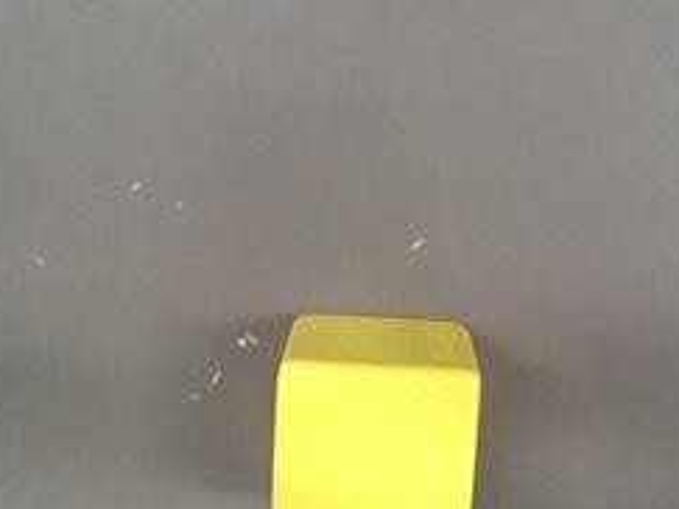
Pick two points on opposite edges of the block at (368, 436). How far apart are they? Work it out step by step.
Physical size ≈ 5.1 cm
Edges: (271, 430), (480, 443)
Apparent size = √((480 − 271)² + (443 − 430)²) = 209 px
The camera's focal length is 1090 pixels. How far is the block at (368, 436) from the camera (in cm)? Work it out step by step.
Depth = focal length × physical size ÷ apparent size = 1090 × 5.1 ÷ 209 = 26.6 cm
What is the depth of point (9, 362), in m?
0.308
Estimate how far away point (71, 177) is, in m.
0.300
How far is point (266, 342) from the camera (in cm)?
30.8
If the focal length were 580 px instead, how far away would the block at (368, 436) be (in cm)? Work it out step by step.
Depth = focal length × physical size ÷ apparent size = 580 × 5.1 ÷ 209 = 14.2 cm
